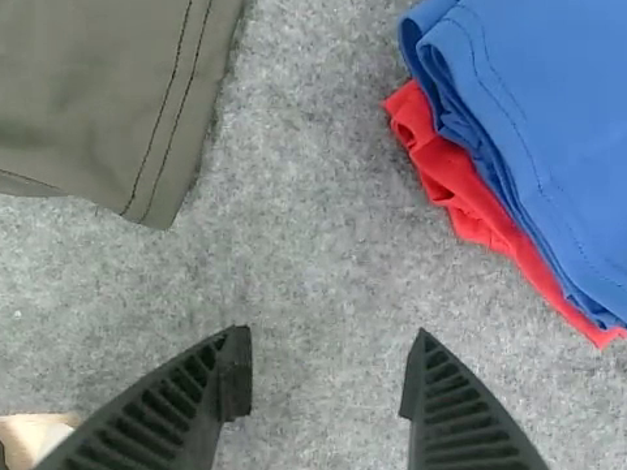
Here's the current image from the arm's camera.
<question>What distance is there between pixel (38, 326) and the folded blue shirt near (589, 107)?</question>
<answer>22.8 centimetres</answer>
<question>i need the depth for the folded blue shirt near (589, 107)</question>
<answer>23.0 centimetres</answer>
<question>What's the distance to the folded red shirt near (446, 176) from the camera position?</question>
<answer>23.7 centimetres</answer>
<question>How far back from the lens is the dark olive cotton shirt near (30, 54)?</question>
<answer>21.6 centimetres</answer>
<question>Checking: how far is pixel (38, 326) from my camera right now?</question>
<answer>22.6 centimetres</answer>
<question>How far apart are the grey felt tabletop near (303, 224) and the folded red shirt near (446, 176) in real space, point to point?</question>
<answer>6.0 centimetres</answer>
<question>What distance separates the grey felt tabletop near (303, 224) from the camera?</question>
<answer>24.1 centimetres</answer>
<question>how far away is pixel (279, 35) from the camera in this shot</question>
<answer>23.4 centimetres</answer>
